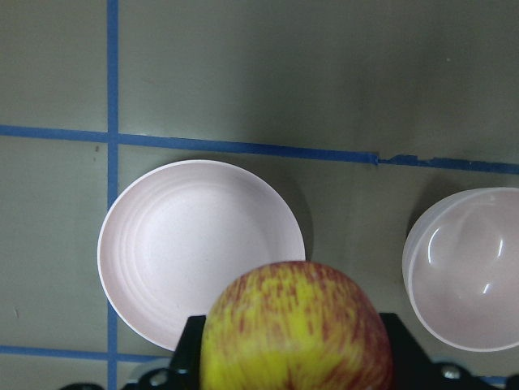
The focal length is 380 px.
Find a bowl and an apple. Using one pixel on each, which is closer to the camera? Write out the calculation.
Bowl: at (460, 259), depth ≈ 39.2 cm
Apple: at (293, 325), depth ≈ 11.7 cm
Comparison: 11.7 < 39.2
Answer: apple
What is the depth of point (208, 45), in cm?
34.7
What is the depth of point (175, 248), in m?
0.383
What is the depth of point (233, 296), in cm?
13.5
